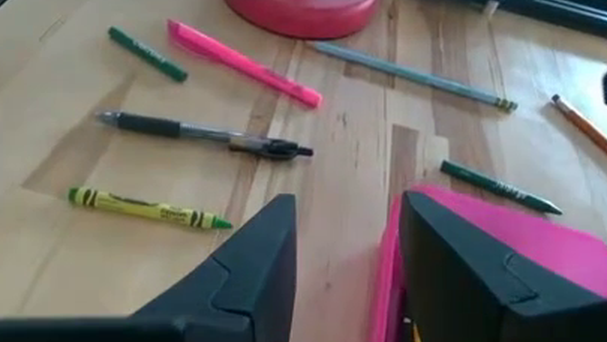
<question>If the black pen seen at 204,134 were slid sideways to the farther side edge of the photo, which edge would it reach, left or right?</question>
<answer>Right.</answer>
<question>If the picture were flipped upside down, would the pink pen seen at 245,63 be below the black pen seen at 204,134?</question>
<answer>Yes.</answer>
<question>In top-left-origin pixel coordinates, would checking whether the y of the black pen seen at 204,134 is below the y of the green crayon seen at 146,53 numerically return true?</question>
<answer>No.</answer>
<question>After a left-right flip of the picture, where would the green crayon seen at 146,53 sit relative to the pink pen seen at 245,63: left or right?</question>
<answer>Right.</answer>
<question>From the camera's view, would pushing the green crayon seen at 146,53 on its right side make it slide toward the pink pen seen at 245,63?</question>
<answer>No.</answer>
